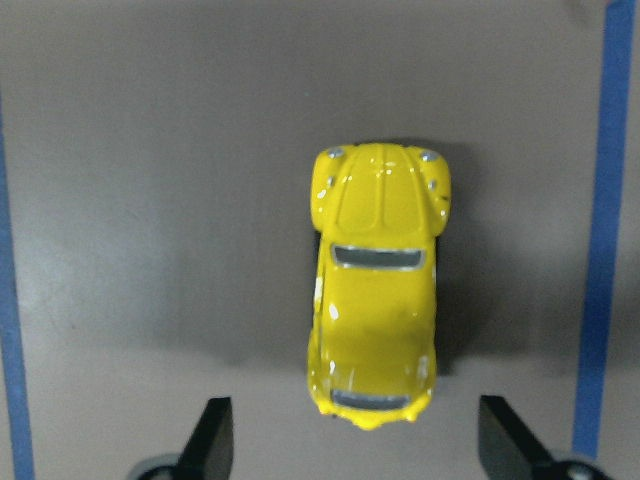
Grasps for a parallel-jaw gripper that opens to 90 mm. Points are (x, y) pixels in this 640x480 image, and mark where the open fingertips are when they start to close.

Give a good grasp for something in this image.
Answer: [[292, 273], [454, 279]]

